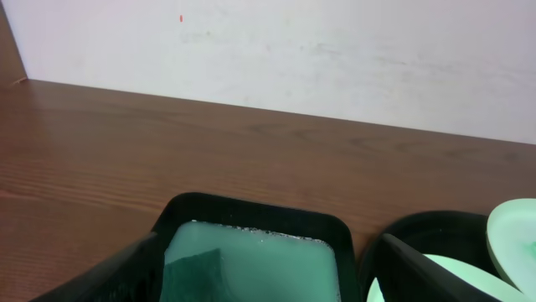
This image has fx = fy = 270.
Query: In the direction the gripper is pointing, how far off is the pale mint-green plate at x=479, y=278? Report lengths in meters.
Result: 0.115 m
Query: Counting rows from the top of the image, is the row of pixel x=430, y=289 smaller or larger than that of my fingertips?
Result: larger
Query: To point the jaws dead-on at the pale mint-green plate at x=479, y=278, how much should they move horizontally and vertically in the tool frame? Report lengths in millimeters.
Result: right by 208 mm; down by 158 mm
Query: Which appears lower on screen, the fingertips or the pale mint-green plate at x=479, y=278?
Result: the pale mint-green plate at x=479, y=278
